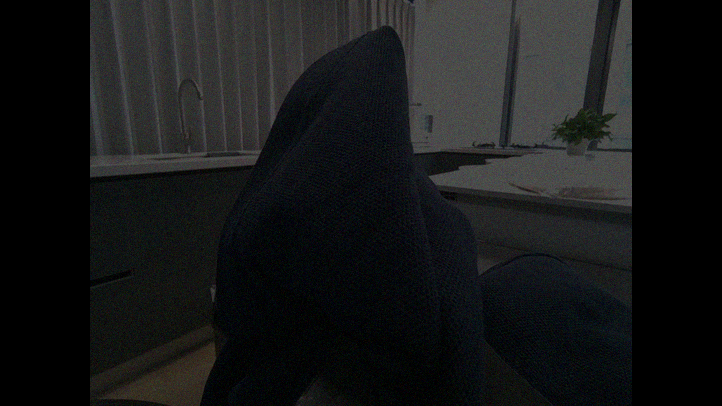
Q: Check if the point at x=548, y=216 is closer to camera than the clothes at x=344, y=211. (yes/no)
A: no
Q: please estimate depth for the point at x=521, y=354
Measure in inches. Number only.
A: 3.9
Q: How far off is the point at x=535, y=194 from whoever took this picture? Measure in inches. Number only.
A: 28.2
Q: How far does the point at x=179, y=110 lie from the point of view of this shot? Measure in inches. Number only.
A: 65.7
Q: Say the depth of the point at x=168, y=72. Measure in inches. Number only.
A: 63.7
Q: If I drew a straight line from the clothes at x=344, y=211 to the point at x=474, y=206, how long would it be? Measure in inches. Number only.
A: 30.7
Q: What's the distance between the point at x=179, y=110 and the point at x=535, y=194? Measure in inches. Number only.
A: 65.4
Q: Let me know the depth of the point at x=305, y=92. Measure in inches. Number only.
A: 4.6
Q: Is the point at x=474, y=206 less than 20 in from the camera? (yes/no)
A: no
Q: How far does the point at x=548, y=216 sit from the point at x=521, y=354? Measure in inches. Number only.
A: 27.4
